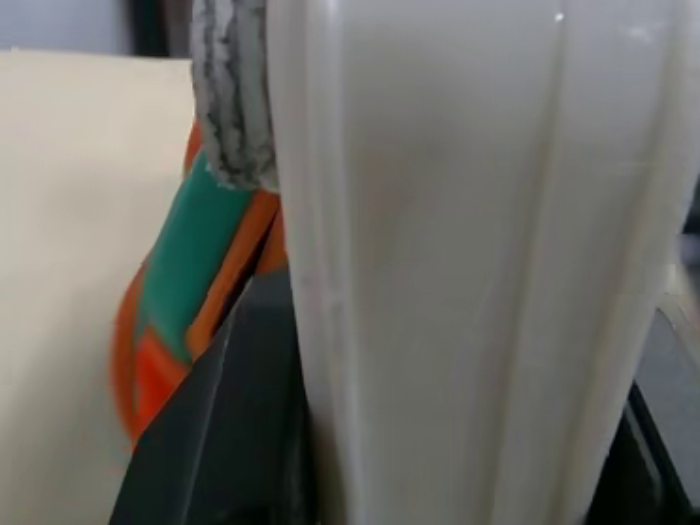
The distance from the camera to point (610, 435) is 6.0 cm.
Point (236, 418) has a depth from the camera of 6.2 cm.
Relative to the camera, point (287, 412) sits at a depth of 6.2 cm.
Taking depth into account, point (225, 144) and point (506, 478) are 3.6 cm apart.
